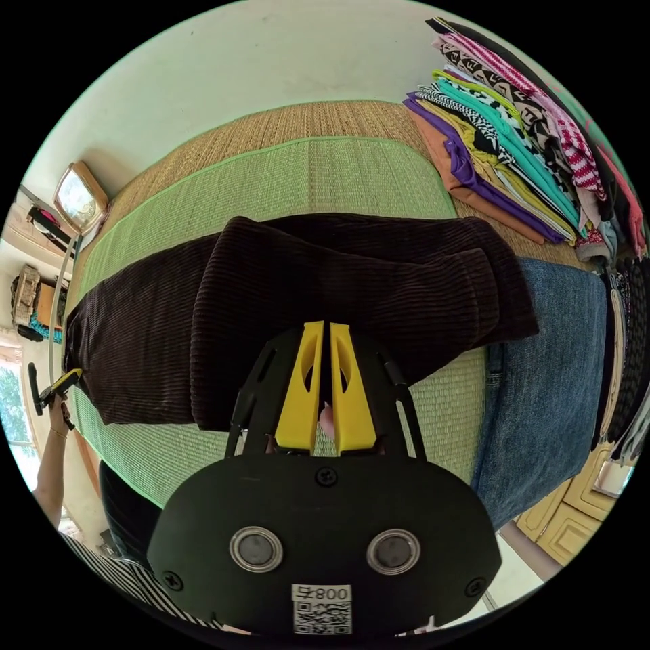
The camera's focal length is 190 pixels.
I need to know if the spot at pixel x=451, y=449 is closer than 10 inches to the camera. yep
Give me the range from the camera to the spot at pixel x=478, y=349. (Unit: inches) roughly 6.7 inches
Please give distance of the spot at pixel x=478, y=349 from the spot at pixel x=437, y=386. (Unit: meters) roughly 0.066 meters
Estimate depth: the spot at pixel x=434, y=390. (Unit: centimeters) roughly 17.0 centimeters
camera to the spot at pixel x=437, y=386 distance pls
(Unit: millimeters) roughly 170 millimeters
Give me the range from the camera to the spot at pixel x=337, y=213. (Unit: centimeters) roughly 19.5 centimeters
